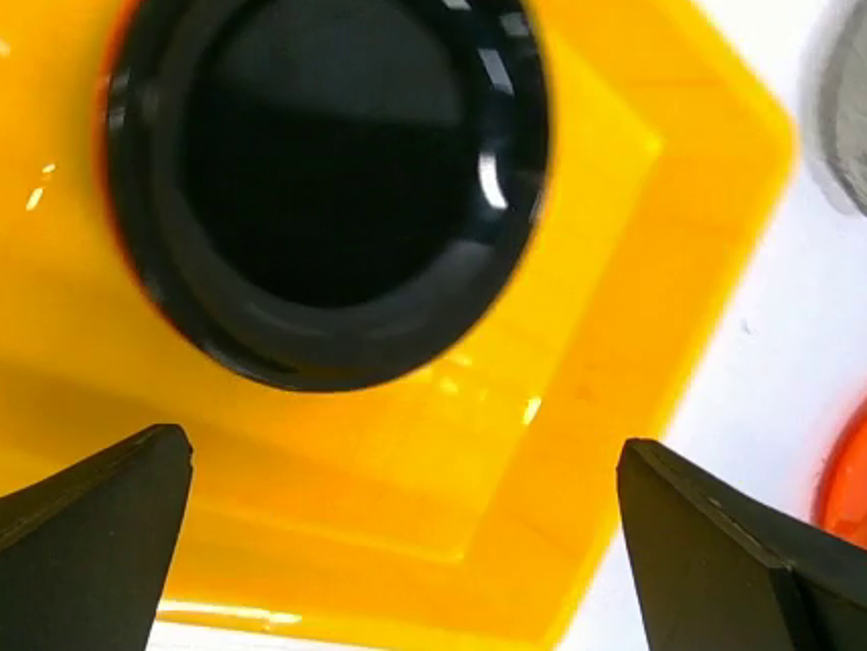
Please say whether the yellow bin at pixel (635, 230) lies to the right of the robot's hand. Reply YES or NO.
YES.
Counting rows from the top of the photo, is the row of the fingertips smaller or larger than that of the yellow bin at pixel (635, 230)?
Larger.
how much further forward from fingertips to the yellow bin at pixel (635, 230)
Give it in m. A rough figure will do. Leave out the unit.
0.19
